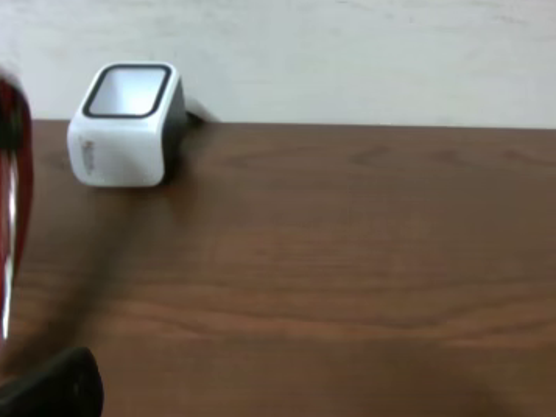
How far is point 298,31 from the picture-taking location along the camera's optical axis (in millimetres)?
554

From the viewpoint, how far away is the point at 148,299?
0.364 m

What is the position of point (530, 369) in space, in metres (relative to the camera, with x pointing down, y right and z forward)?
(0.096, 0.150, 0.283)

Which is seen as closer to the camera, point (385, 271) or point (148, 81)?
point (385, 271)

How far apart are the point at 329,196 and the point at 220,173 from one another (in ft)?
0.387

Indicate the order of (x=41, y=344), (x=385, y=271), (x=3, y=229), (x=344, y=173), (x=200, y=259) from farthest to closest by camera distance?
(x=344, y=173) > (x=200, y=259) > (x=385, y=271) > (x=41, y=344) > (x=3, y=229)

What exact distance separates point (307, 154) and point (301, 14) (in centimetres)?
15.3

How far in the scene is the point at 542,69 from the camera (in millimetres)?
533

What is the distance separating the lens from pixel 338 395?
11.13 inches

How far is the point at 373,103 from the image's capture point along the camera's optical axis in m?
0.584

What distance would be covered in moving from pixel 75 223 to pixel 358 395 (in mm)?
293

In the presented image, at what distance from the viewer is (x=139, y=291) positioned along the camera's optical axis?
373mm

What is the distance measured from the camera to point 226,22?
56.1 centimetres

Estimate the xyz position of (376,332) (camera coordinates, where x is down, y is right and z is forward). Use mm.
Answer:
(79, 64, 320)

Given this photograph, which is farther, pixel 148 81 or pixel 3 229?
pixel 148 81

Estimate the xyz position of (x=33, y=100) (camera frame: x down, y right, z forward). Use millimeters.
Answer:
(-131, -291, 646)

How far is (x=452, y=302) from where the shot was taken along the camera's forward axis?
0.337 meters

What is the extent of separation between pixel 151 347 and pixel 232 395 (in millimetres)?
66

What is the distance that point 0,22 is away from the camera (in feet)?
1.967

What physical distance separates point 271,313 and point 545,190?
0.293 metres

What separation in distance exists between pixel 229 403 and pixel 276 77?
0.397 m

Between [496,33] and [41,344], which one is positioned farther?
[496,33]

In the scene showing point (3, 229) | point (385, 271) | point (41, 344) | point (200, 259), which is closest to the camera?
point (3, 229)
